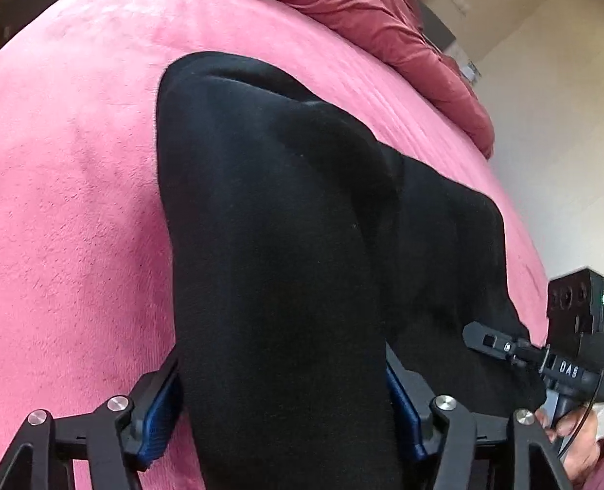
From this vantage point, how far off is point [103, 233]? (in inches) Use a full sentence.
From where the picture was taken, point [103, 233] is about 4.8 in away.
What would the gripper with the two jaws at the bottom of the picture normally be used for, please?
Grasping and holding objects
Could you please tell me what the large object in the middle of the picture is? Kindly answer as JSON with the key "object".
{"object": "black folded cloth, possibly a garment"}
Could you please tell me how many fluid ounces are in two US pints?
32 fluid ounces
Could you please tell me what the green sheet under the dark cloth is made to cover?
The sheet is pink, not green; it seems to cover a bed.
